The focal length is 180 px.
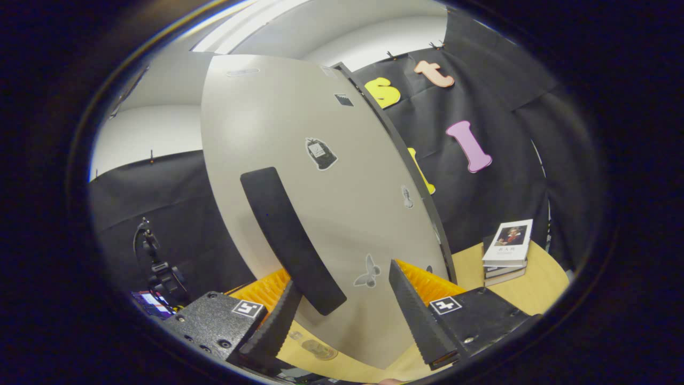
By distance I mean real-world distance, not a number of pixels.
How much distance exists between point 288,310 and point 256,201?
85 mm

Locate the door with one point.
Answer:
[342, 214]

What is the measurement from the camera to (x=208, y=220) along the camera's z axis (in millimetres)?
557

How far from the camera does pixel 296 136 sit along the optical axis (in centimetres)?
17.8

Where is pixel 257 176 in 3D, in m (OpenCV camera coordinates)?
(-0.063, -0.016, 0.113)

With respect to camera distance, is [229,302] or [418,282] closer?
[229,302]

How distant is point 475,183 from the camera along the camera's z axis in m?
0.574

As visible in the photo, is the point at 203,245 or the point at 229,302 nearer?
the point at 229,302

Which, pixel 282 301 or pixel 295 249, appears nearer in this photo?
pixel 282 301

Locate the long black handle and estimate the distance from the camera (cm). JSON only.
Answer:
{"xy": [283, 230], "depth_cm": 11.6}

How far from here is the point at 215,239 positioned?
54.3cm

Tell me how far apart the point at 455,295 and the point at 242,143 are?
0.205m

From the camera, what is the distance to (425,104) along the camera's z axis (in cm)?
64.1

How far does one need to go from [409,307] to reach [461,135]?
0.782m

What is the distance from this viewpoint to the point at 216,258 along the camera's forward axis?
1.714 ft

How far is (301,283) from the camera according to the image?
0.111 m

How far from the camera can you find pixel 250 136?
13.9 cm

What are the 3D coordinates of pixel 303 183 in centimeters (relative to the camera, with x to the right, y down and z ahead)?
(-4.1, -1.5, 16.9)

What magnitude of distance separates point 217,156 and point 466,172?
78.8 centimetres
